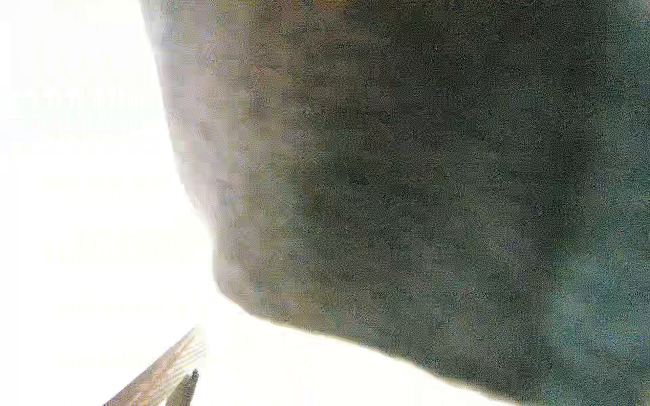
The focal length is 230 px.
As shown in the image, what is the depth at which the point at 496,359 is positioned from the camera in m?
0.074

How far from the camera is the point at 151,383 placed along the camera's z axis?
0.066 metres

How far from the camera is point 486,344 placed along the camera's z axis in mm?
75

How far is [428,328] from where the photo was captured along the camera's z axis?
81 mm

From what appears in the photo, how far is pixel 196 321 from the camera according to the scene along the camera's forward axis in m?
0.107

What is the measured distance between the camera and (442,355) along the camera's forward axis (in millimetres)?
85

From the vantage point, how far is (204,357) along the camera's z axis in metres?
0.091
